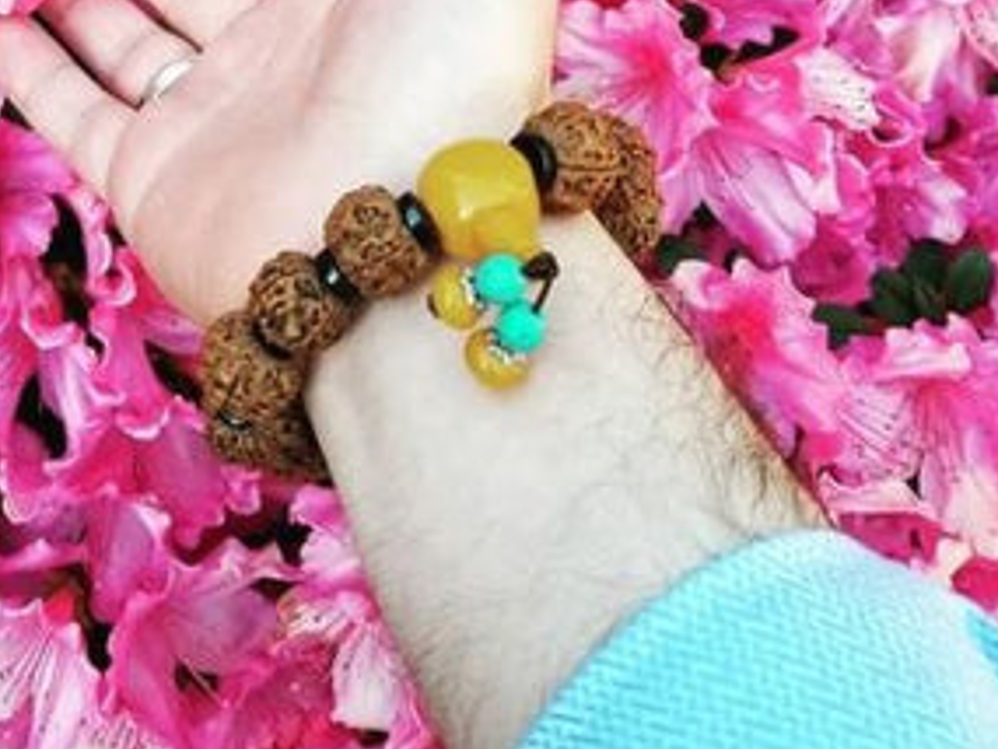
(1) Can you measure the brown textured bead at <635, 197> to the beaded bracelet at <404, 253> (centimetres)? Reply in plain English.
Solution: About 4.9 centimetres, straight-line.
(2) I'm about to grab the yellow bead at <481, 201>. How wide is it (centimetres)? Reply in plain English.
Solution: Looks like 1.9 centimetres.
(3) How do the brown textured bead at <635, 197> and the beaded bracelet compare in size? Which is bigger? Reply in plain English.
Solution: The beaded bracelet is bigger in reality.
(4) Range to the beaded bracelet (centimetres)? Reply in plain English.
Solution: Roughly 51.0 centimetres from the viewpoint.
